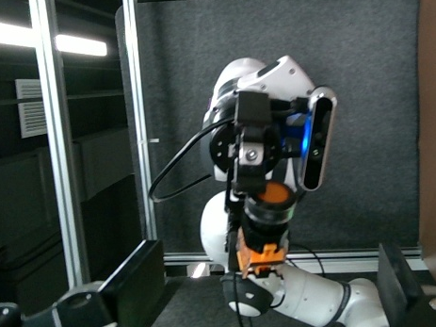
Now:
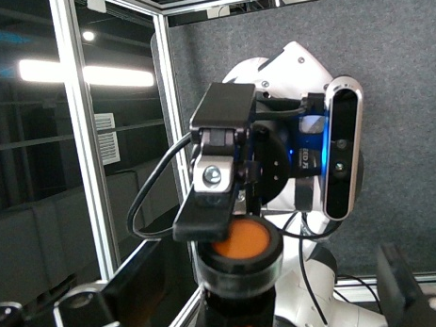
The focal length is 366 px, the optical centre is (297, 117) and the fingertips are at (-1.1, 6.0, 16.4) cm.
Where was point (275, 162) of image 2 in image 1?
[273, 147]
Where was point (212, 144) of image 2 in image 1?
[249, 135]
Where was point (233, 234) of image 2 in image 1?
[267, 189]
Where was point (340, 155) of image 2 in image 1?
[316, 144]
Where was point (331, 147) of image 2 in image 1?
[312, 138]
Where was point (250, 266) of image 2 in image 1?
[278, 207]
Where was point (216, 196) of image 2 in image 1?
[253, 167]
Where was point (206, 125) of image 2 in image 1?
[247, 123]
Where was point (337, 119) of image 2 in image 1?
[317, 118]
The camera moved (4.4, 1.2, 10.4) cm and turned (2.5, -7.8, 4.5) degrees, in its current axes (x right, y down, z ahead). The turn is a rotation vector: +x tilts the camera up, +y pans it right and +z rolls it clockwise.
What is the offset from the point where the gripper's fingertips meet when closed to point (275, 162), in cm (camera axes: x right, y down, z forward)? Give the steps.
Same point in image 1: (273, 147)
Lens distortion: small
Corrected for the turn = (273, 147) rotated by (-2.5, 7.8, -4.5) degrees = (326, 163)
Parallax in x = 326 - 275 = 51 px
Pixels from centre = 326 - 297 = 29 px
Depth = (focal length · move right - pixels from centre · move ahead) / parallax = (366 · 4.4 - 29 · 10.4) / 51 = (1610.4 - 301.6) / 51 = 1308.8 / 51 = 25.7 cm
Right of the camera = (x - centre x) · depth / focal length = (275 - 297) · 25.7 / 366 = -1.5 cm
Down from the camera = (y - centre y) · depth / focal length = (162 - 117) · 25.7 / 366 = 3.2 cm
Offset = (right, down, depth) - fingertips = (-1.5, 3.2, 25.7) - (-1.1, 6.0, 16.4) = (-0.4, -2.8, 9.3) cm
Between the fingers? no
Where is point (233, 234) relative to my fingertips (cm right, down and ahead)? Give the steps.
Same point in image 1: (267, 189)
Lens distortion: small
Corrected for the turn = (267, 189) rotated by (-2.5, 7.8, -4.5) degrees = (323, 206)
Parallax in x = 323 - 233 = 90 px
Pixels from centre = 323 - 297 = 26 px
Depth = (focal length · move right - pixels from centre · move ahead) / parallax = (366 · 4.4 - 26 · 10.4) / 90 = (1610.4 - 270.4) / 90 = 1340 / 90 = 14.9 cm
Right of the camera = (x - centre x) · depth / focal length = (233 - 297) · 14.9 / 366 = -2.6 cm
Down from the camera = (y - centre y) · depth / focal length = (234 - 117) · 14.9 / 366 = 4.8 cm
Offset = (right, down, depth) - fingertips = (-2.6, 4.8, 14.9) - (-1.1, 6.0, 16.4) = (-1.5, -1.2, -1.5) cm
Between the fingers? maybe
